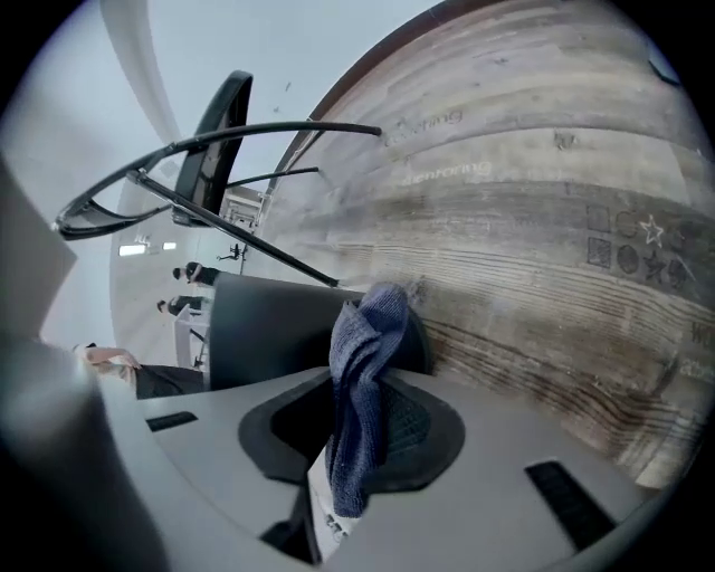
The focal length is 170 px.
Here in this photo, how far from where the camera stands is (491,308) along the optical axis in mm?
167

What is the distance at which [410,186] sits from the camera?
0.931ft

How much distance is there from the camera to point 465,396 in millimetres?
62

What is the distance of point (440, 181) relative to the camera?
23.5 centimetres

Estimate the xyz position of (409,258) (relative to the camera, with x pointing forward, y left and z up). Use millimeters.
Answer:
(271, -91, 42)

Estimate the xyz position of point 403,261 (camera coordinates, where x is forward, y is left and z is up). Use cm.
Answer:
(28.0, -8.4, 3.7)

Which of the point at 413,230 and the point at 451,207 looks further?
the point at 413,230

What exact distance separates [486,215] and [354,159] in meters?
0.446

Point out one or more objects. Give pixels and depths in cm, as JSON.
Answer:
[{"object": "cloth", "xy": [363, 348], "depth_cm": 8.9}]

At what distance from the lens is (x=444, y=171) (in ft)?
0.754

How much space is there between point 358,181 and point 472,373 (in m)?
0.491

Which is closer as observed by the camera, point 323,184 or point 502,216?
point 502,216

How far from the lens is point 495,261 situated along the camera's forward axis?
0.168m

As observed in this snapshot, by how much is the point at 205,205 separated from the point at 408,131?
2.182 feet

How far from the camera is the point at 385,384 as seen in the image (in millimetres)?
82

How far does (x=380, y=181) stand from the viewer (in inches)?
13.91

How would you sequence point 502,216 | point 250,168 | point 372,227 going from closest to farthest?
point 502,216 → point 372,227 → point 250,168

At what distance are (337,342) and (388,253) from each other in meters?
0.244
